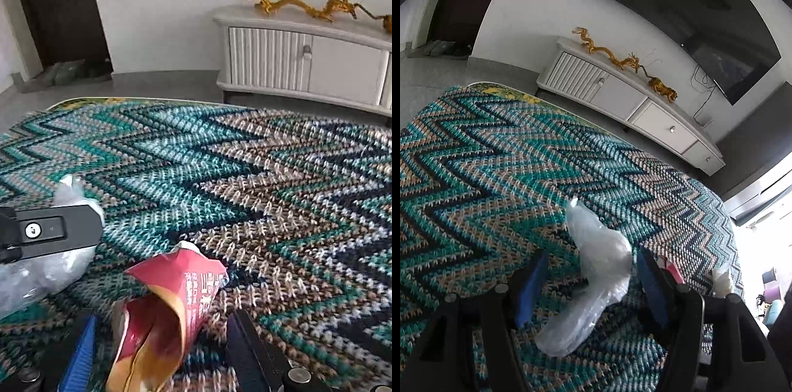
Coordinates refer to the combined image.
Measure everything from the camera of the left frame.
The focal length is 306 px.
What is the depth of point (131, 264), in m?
0.15
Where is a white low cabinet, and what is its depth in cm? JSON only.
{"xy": [377, 71], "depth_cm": 73.5}
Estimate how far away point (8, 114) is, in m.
1.62
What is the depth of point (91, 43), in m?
1.80
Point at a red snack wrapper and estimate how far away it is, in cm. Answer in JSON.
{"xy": [166, 323], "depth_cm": 12.1}
